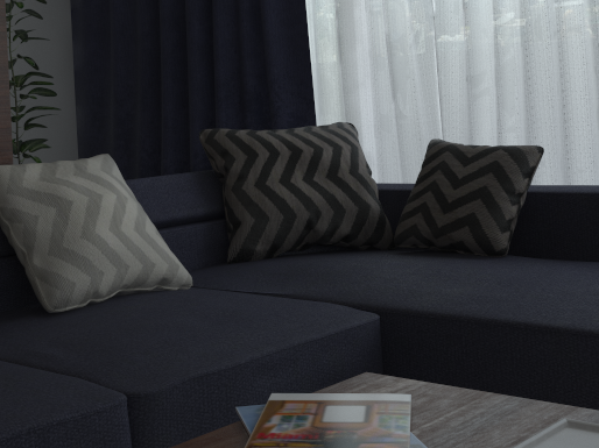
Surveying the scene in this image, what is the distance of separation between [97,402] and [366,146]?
270cm

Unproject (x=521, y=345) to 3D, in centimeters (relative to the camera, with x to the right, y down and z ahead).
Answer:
(49, 26, 242)

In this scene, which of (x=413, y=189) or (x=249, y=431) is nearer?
(x=249, y=431)

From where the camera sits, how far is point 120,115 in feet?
17.2

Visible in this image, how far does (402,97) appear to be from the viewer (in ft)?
14.0

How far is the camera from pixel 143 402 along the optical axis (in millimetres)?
2006

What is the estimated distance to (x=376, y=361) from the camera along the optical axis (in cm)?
259

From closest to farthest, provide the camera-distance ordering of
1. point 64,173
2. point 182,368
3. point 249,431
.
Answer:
point 249,431
point 182,368
point 64,173

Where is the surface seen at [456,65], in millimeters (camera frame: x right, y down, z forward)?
(624, -629, 4136)

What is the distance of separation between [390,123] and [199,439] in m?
2.96

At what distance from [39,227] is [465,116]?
6.69 ft

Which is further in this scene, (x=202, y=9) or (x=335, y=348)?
(x=202, y=9)

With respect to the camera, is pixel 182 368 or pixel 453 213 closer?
pixel 182 368

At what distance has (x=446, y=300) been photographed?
2618 millimetres

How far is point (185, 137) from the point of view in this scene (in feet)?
16.5

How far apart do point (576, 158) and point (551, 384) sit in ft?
5.39

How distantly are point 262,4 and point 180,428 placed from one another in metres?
2.83

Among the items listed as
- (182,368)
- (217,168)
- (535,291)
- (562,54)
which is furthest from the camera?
(562,54)

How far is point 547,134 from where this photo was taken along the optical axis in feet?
12.9

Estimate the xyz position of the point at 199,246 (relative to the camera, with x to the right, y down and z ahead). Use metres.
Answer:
(-0.32, 0.07, 3.35)

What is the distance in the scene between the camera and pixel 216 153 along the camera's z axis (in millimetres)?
3483

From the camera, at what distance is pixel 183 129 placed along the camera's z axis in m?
5.03

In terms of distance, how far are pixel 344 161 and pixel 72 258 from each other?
1.18 m
